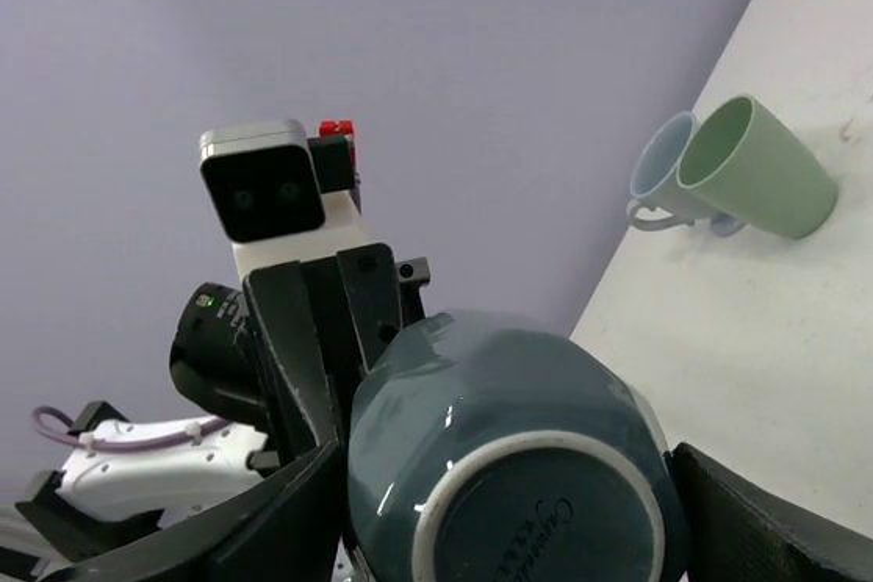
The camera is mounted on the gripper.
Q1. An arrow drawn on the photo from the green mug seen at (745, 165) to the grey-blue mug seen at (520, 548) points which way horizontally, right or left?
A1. Left

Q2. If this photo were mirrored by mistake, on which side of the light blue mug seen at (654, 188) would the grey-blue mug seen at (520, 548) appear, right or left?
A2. Right

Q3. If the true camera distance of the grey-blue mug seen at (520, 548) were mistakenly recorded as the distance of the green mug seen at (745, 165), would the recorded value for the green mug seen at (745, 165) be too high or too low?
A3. Too low

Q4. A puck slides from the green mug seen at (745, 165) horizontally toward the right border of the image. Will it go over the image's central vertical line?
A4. No

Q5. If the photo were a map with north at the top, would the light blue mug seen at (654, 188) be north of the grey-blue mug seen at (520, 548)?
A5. Yes

